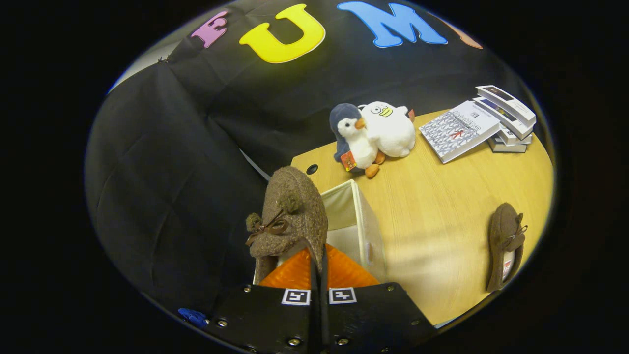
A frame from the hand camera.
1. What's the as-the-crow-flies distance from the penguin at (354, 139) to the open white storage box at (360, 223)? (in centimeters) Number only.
29.2
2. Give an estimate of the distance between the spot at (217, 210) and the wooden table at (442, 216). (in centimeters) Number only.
87.8
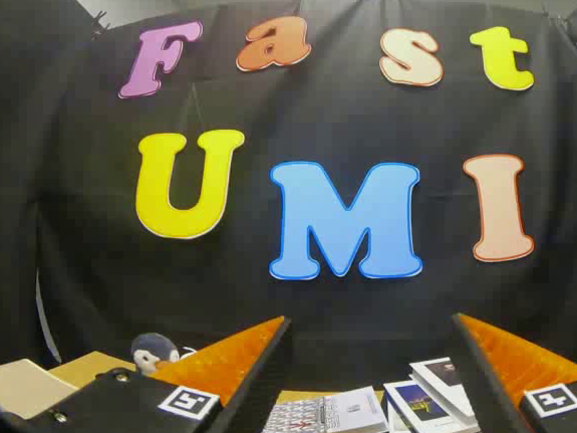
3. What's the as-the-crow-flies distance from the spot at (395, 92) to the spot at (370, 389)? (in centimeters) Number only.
80.6
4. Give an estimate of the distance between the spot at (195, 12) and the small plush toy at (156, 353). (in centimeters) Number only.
118.6
